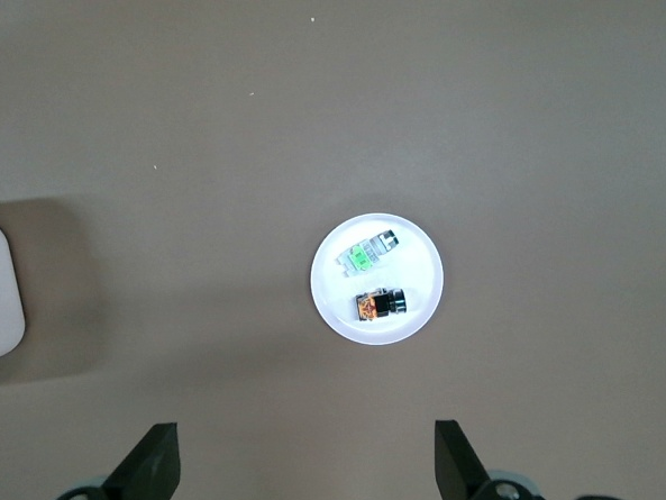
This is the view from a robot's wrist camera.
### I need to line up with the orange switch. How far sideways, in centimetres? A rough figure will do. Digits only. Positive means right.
+8

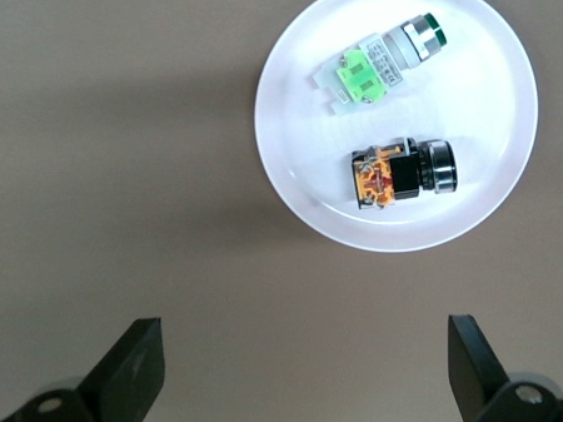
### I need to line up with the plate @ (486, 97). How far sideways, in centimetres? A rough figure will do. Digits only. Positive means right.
+11

